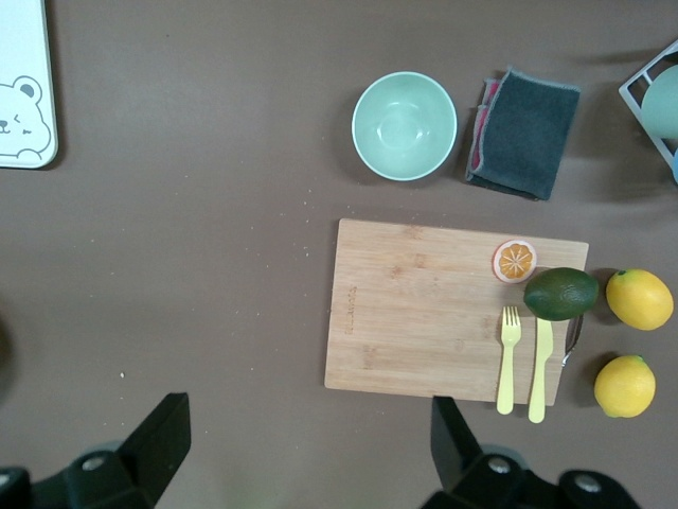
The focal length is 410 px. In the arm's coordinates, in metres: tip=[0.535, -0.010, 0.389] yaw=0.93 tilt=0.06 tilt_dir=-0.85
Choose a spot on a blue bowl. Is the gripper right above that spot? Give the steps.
Blue bowl: pixel (404, 127)
Going straight down, the gripper lands at: (334, 250)
Error right in the image: about 0.088 m
Error up in the image: about 0.156 m
Image right, in the arm's axes = (cos(yaw), sin(yaw)) = (cos(0.93), sin(0.93)) = (0.598, 0.802)
Image up, in the arm's axes = (-sin(yaw), cos(yaw)) = (-0.802, 0.598)
Move = error right * image right + error up * image up = 0.088 * (0.598, 0.802) + 0.156 * (-0.802, 0.598) = (-0.072, 0.164) m
New position = tip + move = (0.535, -0.010) + (-0.072, 0.164) = (0.463, 0.154) m
Length of the move = sqrt((-0.072)^2 + 0.164^2) = 0.179 m
Lined up (within 0.02 m)? 0.179 >= 0.02, so no
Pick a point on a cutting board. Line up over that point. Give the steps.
Cutting board: pixel (420, 299)
Going straight down, the gripper lands at: (334, 250)
Error right in the image: about 0.114 m
Error up in the image: about -0.065 m
Image right, in the arm's axes = (cos(yaw), sin(yaw)) = (cos(0.93), sin(0.93)) = (0.598, 0.802)
Image up, in the arm's axes = (-sin(yaw), cos(yaw)) = (-0.802, 0.598)
Move = error right * image right + error up * image up = 0.114 * (0.598, 0.802) + (-0.065) * (-0.802, 0.598) = (0.120, 0.053) m
New position = tip + move = (0.535, -0.010) + (0.120, 0.053) = (0.655, 0.043) m
Length of the move = sqrt(0.120^2 + 0.053^2) = 0.131 m
Already lined up (within 0.02 m)? 0.131 >= 0.02, so no
